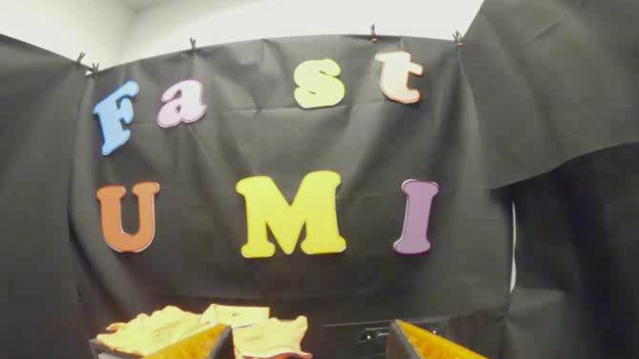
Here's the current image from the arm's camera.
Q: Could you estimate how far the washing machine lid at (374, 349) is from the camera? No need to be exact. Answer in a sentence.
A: Its depth is about 0.59 meters.
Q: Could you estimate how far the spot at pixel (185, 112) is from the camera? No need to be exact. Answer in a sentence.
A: Its depth is about 1.13 meters.
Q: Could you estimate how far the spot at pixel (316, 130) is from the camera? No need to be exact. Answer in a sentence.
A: Its depth is about 1.10 meters.
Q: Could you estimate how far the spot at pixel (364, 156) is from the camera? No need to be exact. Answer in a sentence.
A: Its depth is about 1.06 meters.
